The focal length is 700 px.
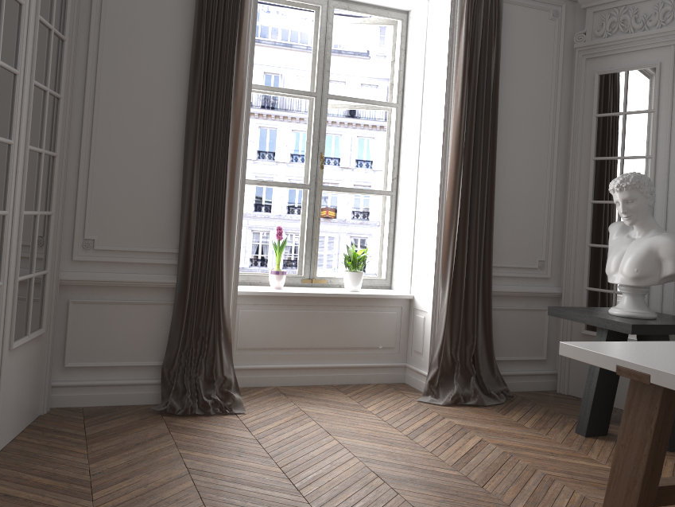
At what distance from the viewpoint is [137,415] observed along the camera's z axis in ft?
14.1

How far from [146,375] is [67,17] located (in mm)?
2231

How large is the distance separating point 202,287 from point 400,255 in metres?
1.86

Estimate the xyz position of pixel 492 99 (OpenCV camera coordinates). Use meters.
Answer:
(1.17, -1.17, 5.24)

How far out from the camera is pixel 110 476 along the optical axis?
3317mm

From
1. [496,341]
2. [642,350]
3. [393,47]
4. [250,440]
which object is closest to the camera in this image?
[642,350]

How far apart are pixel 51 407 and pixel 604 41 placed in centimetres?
464

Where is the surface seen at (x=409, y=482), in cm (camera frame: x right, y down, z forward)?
(34, 110, 349)

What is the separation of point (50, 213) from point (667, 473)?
3666 mm

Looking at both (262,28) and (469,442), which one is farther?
(262,28)

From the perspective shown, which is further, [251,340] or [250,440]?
[251,340]

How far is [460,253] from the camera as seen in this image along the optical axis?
16.9ft

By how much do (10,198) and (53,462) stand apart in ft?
4.17

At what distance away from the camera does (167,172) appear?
4.49 m

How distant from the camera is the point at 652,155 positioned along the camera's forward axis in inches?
197

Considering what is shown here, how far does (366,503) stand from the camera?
3205 millimetres

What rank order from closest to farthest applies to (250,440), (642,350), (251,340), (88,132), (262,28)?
(642,350) < (250,440) < (88,132) < (251,340) < (262,28)

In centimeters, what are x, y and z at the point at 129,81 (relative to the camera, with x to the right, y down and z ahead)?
(-131, -108, 436)

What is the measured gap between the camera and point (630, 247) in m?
4.46

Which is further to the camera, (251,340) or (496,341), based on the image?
(496,341)

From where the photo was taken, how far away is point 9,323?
351 cm

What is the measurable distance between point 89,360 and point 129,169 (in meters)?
1.20

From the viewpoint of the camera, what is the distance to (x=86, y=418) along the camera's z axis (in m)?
4.16
